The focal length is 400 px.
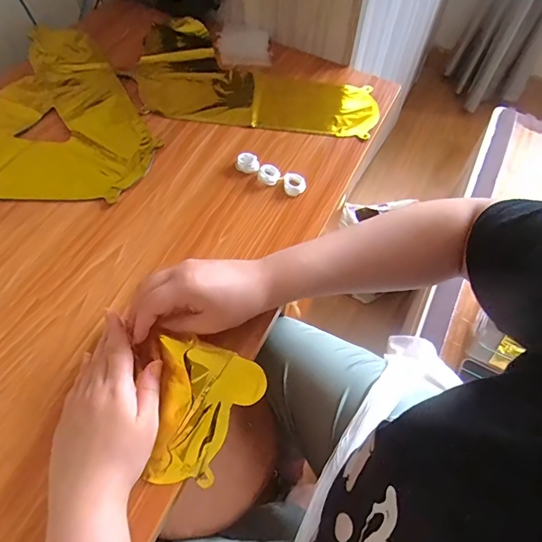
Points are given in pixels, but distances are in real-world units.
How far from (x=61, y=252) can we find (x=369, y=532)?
41.4 cm

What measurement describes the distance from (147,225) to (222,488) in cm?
43.6

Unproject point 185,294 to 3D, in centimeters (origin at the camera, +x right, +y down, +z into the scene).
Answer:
(-7.7, 2.1, 35.7)

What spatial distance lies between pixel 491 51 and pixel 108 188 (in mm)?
1693

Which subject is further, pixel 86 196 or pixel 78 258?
pixel 86 196

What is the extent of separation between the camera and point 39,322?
1.374ft

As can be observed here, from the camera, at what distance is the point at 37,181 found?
0.505m

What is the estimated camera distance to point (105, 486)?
11.97 inches

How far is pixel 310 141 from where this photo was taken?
1.827 feet

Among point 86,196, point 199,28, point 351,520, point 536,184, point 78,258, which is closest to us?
point 351,520

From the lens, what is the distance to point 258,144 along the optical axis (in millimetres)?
553

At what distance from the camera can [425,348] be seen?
2.391ft

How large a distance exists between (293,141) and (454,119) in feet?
4.163

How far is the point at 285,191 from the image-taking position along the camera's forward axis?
0.515 metres

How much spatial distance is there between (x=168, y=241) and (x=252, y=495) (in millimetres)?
442

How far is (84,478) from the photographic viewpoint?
0.304 metres

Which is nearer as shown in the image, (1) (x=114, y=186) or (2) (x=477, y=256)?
(2) (x=477, y=256)

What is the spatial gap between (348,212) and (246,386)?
3.076 feet

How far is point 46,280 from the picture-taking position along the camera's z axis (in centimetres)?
44.3

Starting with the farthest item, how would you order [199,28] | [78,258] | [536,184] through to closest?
[536,184] → [199,28] → [78,258]

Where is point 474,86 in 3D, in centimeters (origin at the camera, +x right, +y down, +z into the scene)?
(93.5, -85.0, 183.9)

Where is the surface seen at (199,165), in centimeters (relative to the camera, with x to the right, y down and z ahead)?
(-9.5, -13.9, 52.7)

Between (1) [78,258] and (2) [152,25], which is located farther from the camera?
(2) [152,25]
